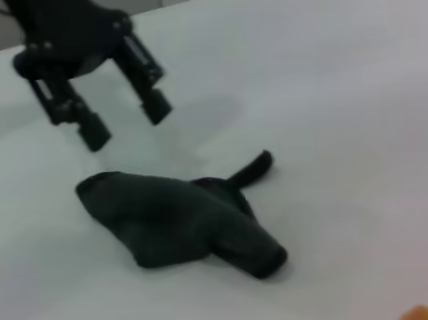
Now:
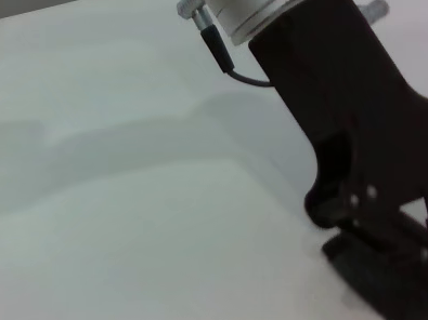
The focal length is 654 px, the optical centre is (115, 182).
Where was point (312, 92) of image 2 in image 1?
moved
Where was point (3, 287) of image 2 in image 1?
out of view
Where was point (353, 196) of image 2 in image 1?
moved
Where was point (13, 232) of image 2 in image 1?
out of view
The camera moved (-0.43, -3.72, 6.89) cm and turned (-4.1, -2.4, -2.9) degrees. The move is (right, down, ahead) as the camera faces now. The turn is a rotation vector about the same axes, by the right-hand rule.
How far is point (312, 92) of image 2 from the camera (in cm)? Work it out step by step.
Same point in image 1: it moved, so can't triangulate
Depth ≈ 30.6 cm
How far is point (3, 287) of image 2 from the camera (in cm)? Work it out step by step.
Same point in image 1: out of view, so can't triangulate
Depth ≈ 37.1 cm
